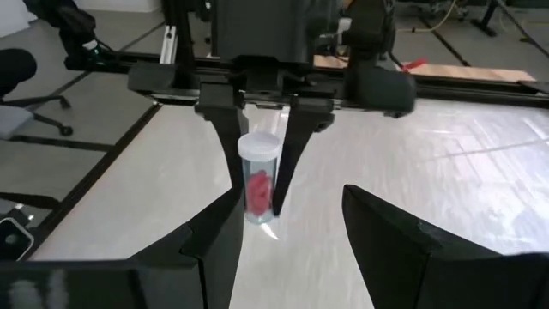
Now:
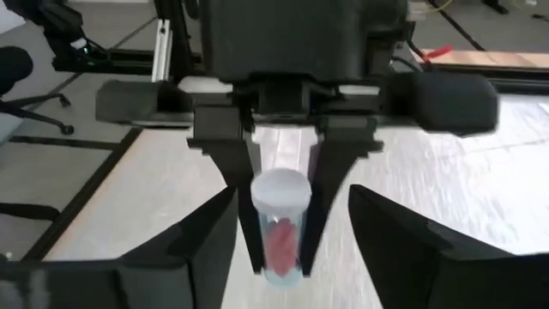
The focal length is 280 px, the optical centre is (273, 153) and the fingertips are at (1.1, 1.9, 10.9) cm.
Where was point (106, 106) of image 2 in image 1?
[136, 79]
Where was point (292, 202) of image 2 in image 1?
[267, 151]
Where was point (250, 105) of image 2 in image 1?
[241, 86]
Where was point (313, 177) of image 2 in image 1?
[284, 139]
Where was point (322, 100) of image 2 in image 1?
[294, 85]
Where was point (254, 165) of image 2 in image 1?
[242, 129]
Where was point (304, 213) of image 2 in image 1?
[276, 163]
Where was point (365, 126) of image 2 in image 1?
[325, 105]
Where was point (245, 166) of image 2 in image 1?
[236, 129]
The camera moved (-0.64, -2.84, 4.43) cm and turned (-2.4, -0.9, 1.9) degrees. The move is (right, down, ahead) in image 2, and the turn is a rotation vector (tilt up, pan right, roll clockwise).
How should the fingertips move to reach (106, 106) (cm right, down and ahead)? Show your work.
Same point in image 1: (136, 79)
Lens distortion: small
Corrected for the turn = (136, 79) rotated by (2.4, 0.9, -1.9) degrees = (137, 71)
Shift in y = 71 - 106 = -35 px
Pixels from centre = 71 - 153 = -82 px
Depth = (focal length × move down - pixels from centre × move ahead) / shift = (280 × (-2.84) - (-82) × 4.43) / (-35) = (-795.2 - (-363.26)) / (-35) = -431.94 / (-35) = 12.3 cm
Right of the camera = (x - centre x) × depth / focal length = (106 - 273) × 12.3 / 280 = -7.3 cm
Down from the camera = (y - centre y) × depth / focal length = (106 - 153) × 12.3 / 280 = -2.1 cm
Offset = (right, down, depth) - fingertips = (-7.3, -2.1, 12.3) - (1.1, 1.9, 10.9) = (-8.4, -4.0, 1.4) cm
Would closing now pinch that exact spot? no
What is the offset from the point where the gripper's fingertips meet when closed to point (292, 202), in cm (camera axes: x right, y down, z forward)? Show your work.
Same point in image 1: (267, 151)
Lens distortion: small
Corrected for the turn = (267, 151) rotated by (2.4, 0.9, -1.9) degrees = (271, 139)
Shift in y = 139 - 202 = -63 px
Pixels from centre = 139 - 153 = -14 px
Depth = (focal length × move down - pixels from centre × move ahead) / shift = (280 × (-2.84) - (-14) × 4.43) / (-63) = (-795.2 - (-62.02)) / (-63) = -733.18 / (-63) = 11.6 cm
Right of the camera = (x - centre x) × depth / focal length = (292 - 273) × 11.6 / 280 = 0.8 cm
Down from the camera = (y - centre y) × depth / focal length = (202 - 153) × 11.6 / 280 = 2.0 cm
Offset = (right, down, depth) - fingertips = (0.8, 2.0, 11.6) - (1.1, 1.9, 10.9) = (-0.3, 0.1, 0.7) cm
Would closing now pinch that exact spot? maybe
